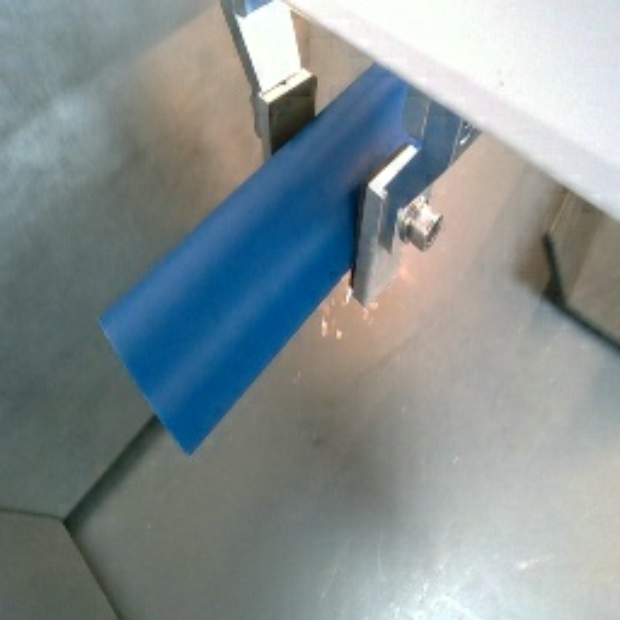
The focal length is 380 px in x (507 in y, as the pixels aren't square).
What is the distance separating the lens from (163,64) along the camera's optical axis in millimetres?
203

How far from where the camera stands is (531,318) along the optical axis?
0.759 feet

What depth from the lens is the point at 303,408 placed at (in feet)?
0.686

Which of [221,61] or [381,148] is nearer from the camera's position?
[381,148]

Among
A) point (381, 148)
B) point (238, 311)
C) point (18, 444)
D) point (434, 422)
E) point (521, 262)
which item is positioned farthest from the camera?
point (521, 262)

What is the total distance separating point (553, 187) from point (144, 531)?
31.8 cm

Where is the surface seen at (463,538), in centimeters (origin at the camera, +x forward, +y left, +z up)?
(17.9, -7.7, -8.1)

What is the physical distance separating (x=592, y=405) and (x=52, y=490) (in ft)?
0.919

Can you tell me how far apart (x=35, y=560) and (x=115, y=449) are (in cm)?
4.5

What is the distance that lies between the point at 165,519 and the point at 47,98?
161 millimetres

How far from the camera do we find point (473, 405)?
20.8cm

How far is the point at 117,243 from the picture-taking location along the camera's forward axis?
0.627 ft

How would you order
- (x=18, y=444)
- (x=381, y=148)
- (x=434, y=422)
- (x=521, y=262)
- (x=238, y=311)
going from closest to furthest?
(x=238, y=311), (x=381, y=148), (x=18, y=444), (x=434, y=422), (x=521, y=262)

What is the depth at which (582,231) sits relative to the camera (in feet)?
0.776

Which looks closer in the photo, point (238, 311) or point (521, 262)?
point (238, 311)

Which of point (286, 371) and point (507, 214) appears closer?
point (286, 371)

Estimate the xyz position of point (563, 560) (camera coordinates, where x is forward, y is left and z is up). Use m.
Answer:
(0.175, -0.121, -0.087)

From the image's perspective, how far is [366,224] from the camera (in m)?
0.122

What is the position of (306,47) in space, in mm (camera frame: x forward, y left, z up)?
(252, -2, 133)

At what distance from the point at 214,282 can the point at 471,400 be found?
0.161 meters

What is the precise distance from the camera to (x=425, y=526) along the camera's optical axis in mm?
182

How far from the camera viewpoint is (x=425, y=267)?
24.9cm

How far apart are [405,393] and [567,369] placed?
96 millimetres
